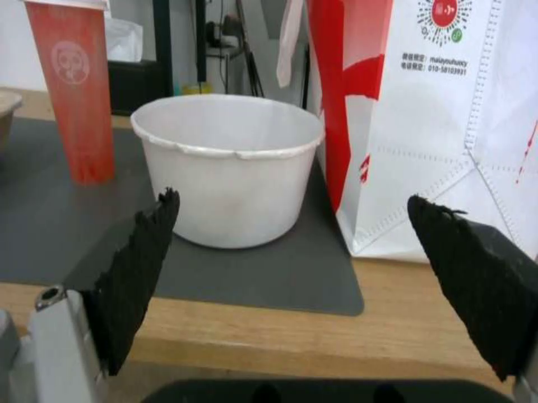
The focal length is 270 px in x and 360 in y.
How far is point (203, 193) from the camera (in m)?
0.26
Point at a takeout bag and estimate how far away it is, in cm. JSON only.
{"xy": [443, 122], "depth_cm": 25.1}
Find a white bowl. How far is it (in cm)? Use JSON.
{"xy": [228, 164], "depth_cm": 25.2}
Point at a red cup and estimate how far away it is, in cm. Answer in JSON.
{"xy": [73, 94], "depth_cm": 34.3}
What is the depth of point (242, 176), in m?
0.26
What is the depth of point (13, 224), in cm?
33.5
